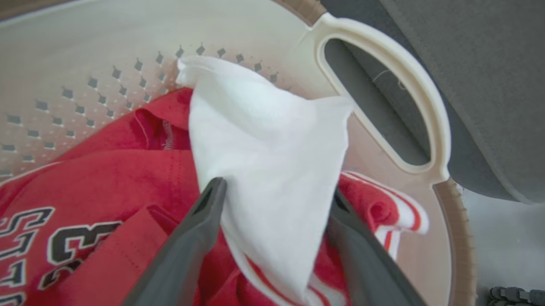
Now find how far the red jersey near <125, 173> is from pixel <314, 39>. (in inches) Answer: 5.3 inches.
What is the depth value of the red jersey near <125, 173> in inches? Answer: 5.0 inches.
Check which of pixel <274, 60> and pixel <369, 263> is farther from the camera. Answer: Pixel <274, 60>.
